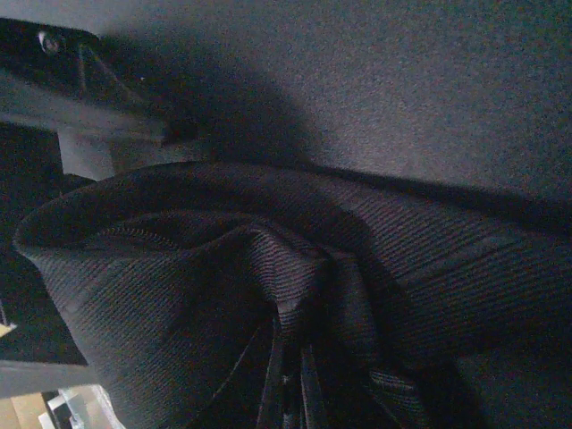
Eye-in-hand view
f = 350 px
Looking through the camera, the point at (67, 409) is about 671 millimetres away.
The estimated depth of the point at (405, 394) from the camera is 78 millimetres.
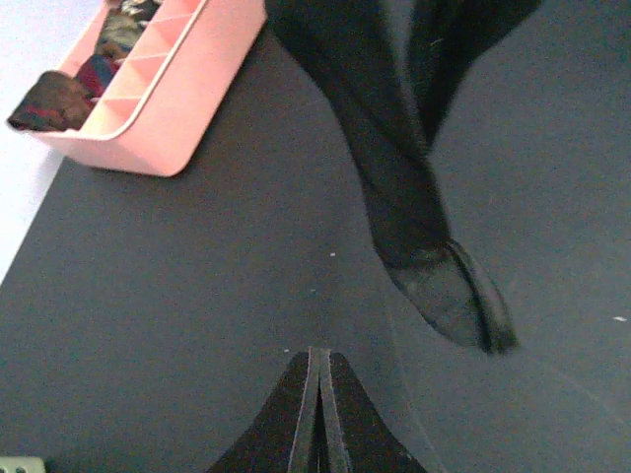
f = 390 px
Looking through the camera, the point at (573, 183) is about 246 millimetres away.
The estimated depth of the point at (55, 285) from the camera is 434 millimetres.
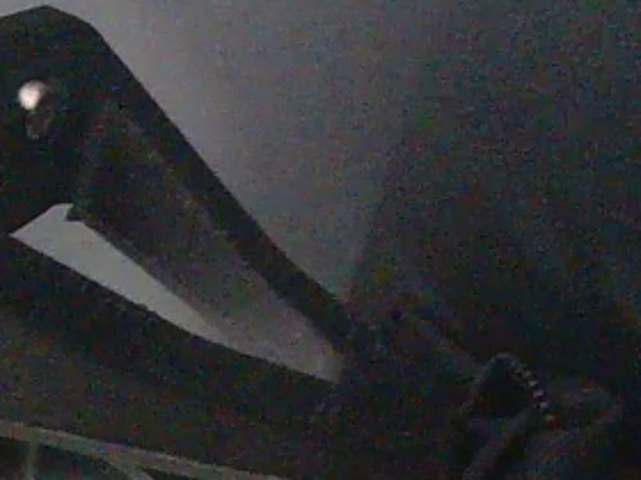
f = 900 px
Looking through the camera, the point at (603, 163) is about 101 millimetres away.
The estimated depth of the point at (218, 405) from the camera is 89 millimetres.
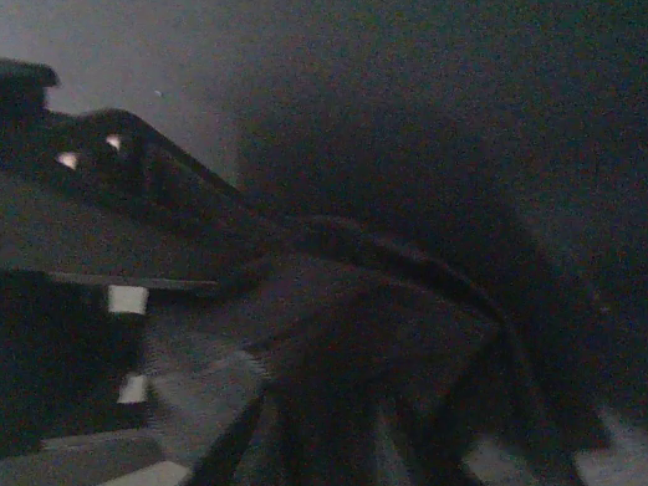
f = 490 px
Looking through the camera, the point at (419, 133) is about 107 millimetres away.
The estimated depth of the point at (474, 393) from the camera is 111 millimetres.
